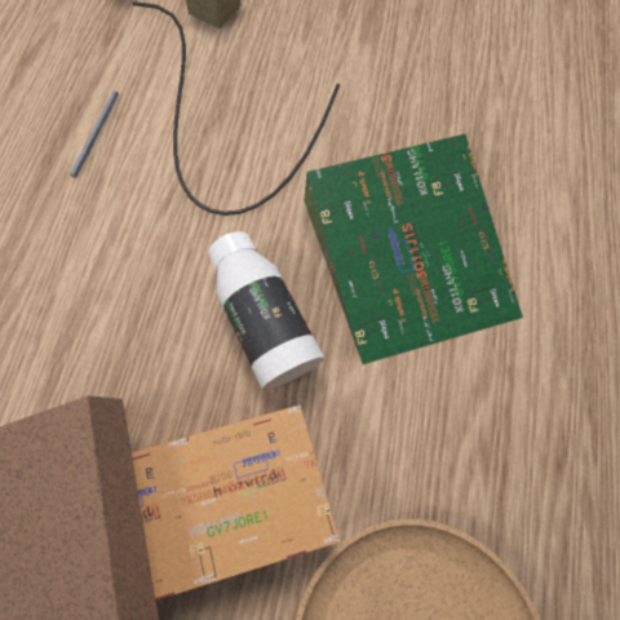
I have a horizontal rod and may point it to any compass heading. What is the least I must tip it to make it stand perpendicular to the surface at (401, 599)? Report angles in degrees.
90
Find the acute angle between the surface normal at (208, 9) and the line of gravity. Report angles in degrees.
90
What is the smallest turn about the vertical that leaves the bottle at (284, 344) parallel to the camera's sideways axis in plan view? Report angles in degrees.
63
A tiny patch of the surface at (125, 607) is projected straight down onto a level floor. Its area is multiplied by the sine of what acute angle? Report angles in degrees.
17
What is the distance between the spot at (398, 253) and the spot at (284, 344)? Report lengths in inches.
4.3
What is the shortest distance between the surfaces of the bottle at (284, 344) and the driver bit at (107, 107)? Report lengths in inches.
5.2
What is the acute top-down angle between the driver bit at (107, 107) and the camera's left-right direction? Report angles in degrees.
76
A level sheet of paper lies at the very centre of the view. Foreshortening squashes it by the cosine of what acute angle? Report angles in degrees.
20
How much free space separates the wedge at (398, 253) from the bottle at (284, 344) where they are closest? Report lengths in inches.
1.2
